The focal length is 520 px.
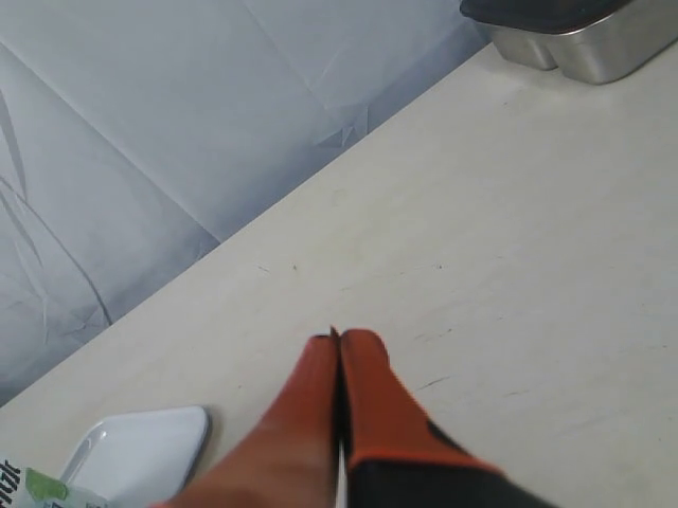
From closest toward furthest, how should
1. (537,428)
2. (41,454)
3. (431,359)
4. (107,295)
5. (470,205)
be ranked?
(537,428) → (431,359) → (470,205) → (41,454) → (107,295)

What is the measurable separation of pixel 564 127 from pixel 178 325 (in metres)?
0.472

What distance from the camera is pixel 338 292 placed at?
48.8 cm

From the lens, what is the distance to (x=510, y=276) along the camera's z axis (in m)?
0.379

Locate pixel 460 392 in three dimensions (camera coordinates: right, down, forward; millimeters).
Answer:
(78, 102, 334)

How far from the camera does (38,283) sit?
75.3cm

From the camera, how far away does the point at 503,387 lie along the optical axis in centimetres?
31.9

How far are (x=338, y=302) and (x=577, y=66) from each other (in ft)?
1.010

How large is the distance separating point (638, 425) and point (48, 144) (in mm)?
683

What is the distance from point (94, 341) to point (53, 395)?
0.084 metres

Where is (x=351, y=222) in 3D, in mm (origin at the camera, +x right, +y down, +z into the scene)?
(15, -11, 565)

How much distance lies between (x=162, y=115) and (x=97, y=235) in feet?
0.657

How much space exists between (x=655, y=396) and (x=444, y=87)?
19.18 inches

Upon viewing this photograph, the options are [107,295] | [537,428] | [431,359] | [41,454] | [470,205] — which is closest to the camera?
[537,428]

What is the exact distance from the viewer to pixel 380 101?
74.7 centimetres

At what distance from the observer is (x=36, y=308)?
0.770m

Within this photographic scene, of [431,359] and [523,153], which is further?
[523,153]

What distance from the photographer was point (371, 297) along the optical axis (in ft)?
1.485

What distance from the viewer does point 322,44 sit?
68.9 cm

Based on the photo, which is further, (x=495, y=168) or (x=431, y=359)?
(x=495, y=168)

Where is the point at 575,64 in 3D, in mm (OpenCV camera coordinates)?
(218, -155, 482)

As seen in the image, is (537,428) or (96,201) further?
(96,201)

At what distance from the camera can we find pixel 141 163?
0.701 m
